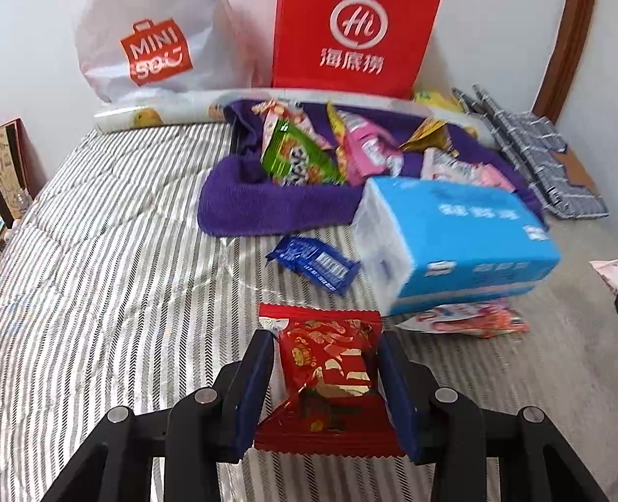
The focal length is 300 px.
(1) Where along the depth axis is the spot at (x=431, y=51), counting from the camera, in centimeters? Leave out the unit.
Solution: 48.3
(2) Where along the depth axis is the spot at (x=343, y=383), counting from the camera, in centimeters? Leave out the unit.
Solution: 9.9
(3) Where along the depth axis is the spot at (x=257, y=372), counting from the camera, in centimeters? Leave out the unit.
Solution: 9.1
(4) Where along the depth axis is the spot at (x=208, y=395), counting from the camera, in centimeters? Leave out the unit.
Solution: 7.6
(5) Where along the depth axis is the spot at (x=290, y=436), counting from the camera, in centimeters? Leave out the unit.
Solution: 9.5
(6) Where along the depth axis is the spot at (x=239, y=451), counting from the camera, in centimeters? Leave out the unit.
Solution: 6.3
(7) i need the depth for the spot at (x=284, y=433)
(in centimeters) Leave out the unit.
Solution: 9.6
